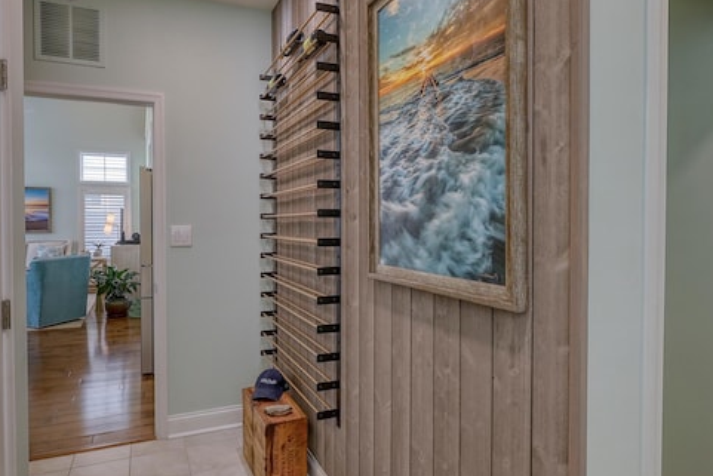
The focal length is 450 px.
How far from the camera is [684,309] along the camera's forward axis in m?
1.98

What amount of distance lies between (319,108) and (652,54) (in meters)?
1.49

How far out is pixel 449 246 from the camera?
1353 mm

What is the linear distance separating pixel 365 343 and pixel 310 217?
697mm

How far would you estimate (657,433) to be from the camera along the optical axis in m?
1.10

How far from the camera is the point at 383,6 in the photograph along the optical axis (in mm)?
1669

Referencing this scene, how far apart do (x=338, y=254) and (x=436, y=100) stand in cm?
93

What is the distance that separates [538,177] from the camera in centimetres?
109

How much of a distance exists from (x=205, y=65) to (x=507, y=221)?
99.8 inches

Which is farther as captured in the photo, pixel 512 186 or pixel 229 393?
pixel 229 393

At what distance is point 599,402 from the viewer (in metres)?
1.02

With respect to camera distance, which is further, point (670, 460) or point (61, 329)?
point (61, 329)

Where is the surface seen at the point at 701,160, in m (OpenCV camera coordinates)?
(1.39, -0.31, 1.92)

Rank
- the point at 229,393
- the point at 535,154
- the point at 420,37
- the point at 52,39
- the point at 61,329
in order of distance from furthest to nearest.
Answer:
the point at 61,329 > the point at 229,393 > the point at 52,39 > the point at 420,37 > the point at 535,154

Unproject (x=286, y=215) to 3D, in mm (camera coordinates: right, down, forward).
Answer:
(-404, -129, 2582)

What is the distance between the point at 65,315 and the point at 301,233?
15.3 feet

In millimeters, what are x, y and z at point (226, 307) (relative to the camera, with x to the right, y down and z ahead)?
(-900, 477, 3076)

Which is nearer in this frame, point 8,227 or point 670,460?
point 8,227

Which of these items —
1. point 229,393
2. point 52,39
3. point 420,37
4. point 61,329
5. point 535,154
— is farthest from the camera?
point 61,329

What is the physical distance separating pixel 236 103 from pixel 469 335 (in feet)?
7.87

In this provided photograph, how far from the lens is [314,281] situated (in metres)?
2.38

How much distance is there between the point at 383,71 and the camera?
167cm

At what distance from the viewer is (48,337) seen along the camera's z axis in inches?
202
